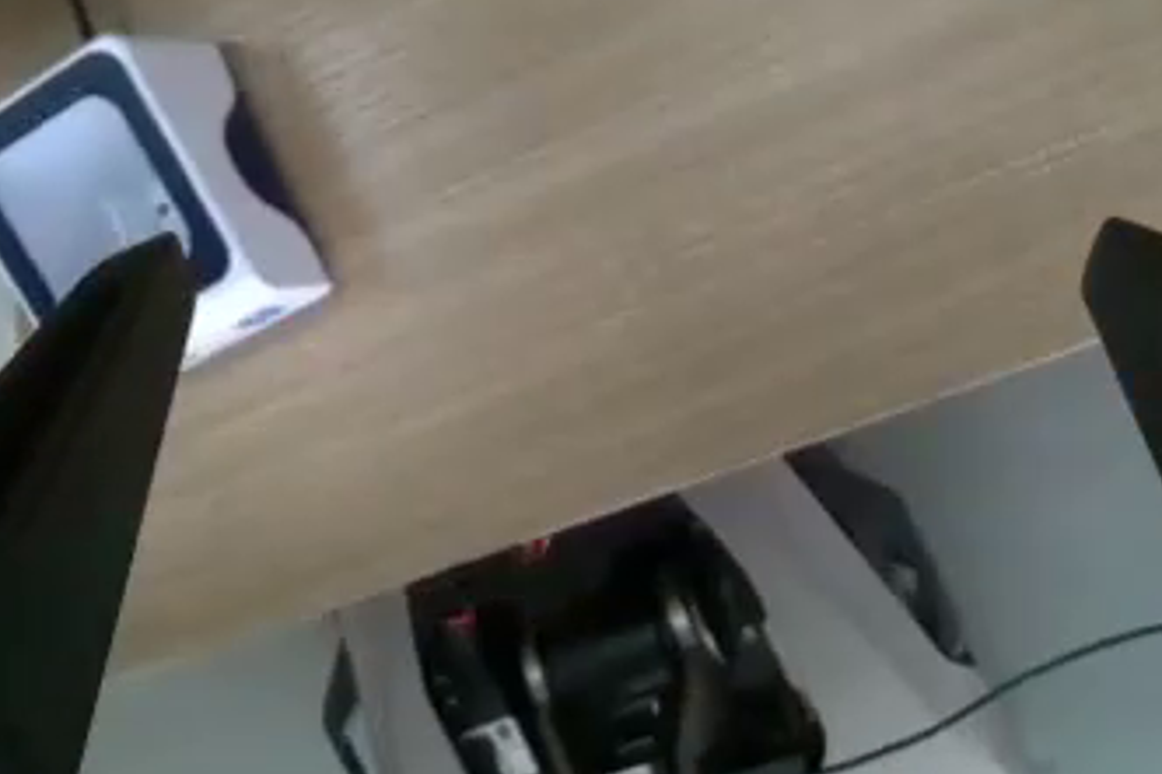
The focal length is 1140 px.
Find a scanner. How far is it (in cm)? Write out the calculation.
Location: (75, 173)
Edge pixels: (7, 275), (261, 141)
Apparent size = √((261 − 7)² + (275 − 141)²) = 287 px
Physical size ≈ 10.5 cm
Depth = focal length × physical size ÷ apparent size = 1140 × 10.5 ÷ 287 = 41.7 cm
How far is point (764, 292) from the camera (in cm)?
40.2
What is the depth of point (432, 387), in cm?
43.8
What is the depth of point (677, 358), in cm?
41.3
